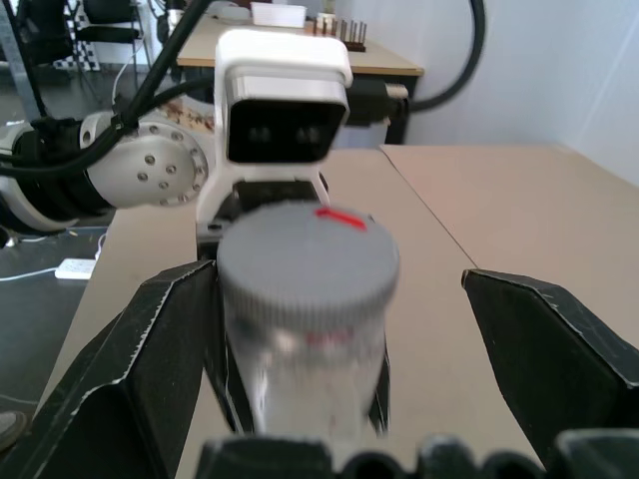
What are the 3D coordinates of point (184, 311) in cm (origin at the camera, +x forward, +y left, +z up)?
(7.6, 2.5, -1.4)

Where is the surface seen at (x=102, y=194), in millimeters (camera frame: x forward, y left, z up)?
(223, 120, 26)

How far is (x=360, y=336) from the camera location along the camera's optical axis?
3.64 inches

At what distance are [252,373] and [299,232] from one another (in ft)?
0.126

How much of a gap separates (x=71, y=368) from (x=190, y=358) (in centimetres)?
2.2

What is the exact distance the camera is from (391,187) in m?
0.573

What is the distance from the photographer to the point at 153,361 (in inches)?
2.49

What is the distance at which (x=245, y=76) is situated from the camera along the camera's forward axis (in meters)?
0.122

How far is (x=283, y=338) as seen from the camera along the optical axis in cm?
8.9

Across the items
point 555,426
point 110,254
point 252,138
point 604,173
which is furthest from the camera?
point 604,173

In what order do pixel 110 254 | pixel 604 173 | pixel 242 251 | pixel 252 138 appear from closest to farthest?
pixel 242 251, pixel 252 138, pixel 110 254, pixel 604 173

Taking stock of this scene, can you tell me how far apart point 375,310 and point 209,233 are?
0.100 meters

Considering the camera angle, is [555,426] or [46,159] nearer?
[555,426]

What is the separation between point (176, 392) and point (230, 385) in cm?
4.6

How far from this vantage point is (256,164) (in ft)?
0.507

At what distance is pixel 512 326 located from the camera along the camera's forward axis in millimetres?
81

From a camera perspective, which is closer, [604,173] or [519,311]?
[519,311]

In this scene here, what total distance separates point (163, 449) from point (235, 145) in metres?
0.104

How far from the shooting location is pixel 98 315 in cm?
33.2

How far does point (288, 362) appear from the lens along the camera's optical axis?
0.092 m

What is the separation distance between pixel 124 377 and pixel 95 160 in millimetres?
141

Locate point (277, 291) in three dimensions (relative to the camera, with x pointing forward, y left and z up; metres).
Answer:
(0.087, 0.008, -0.011)
